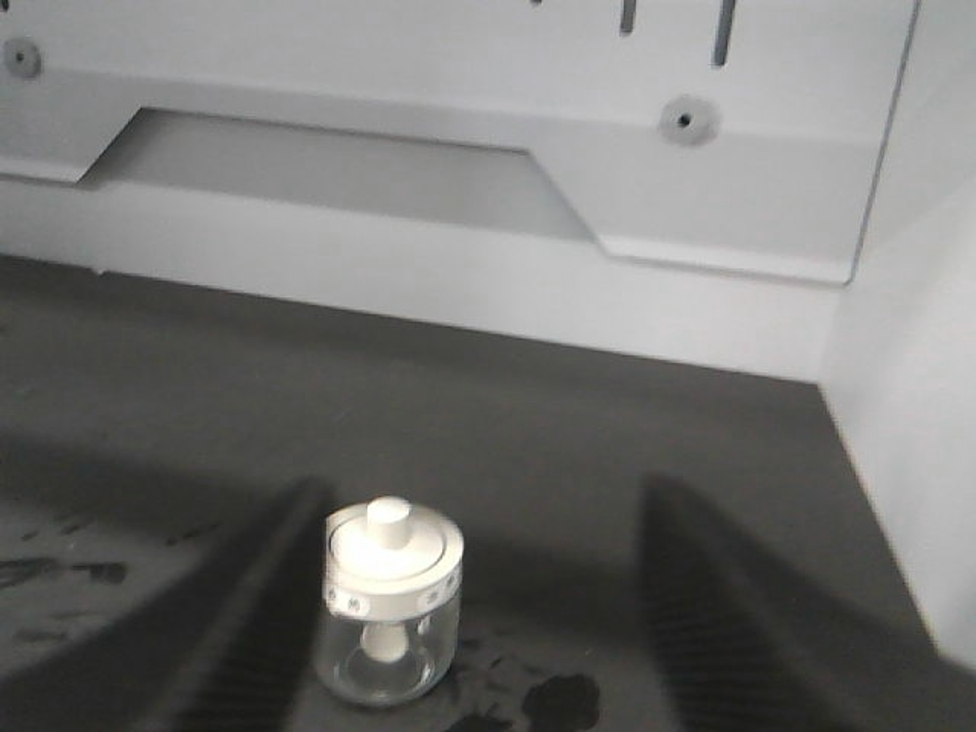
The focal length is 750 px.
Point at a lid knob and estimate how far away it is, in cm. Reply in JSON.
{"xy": [388, 514], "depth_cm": 39.8}
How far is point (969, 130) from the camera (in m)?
0.59
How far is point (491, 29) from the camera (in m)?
0.82
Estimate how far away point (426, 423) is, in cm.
71.0
